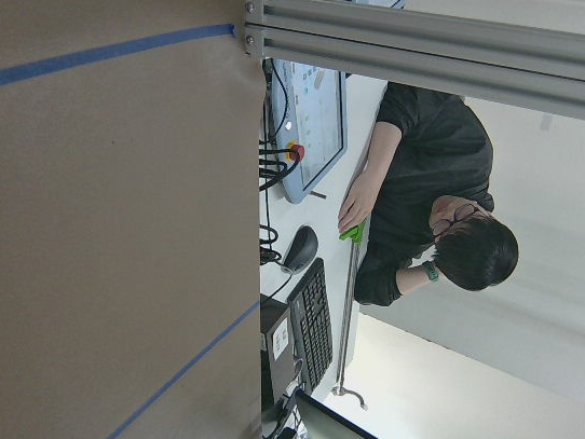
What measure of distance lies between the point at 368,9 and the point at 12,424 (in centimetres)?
48.1

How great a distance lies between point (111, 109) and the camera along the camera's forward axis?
16.65 inches

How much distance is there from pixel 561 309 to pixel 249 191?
2.174 meters

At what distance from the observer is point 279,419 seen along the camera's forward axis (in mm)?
1141

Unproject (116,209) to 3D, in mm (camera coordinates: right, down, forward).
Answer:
(-160, -9, 460)

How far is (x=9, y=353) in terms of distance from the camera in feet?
1.334

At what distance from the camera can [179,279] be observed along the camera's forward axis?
57.0 centimetres

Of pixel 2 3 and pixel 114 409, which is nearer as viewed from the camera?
pixel 2 3

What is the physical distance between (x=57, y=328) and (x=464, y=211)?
1115mm

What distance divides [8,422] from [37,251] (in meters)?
0.152

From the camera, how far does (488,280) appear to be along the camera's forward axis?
1284 millimetres

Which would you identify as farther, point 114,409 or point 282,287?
point 282,287

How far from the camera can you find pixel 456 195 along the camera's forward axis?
4.497 feet

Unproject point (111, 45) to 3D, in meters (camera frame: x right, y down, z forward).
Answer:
(-0.144, -0.138, 0.405)

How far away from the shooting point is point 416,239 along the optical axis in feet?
4.765

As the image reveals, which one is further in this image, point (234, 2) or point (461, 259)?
point (461, 259)

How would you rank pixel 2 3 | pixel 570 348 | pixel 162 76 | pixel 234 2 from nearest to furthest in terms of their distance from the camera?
pixel 2 3
pixel 162 76
pixel 234 2
pixel 570 348

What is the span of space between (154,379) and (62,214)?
0.258 metres

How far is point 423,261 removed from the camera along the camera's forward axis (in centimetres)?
153.1

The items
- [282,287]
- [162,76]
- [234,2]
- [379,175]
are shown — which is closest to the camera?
[162,76]

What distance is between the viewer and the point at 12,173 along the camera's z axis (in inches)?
14.39

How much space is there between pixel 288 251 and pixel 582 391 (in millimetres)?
1743

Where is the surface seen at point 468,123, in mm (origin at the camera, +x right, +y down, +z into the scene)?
(459, -250, 1291)
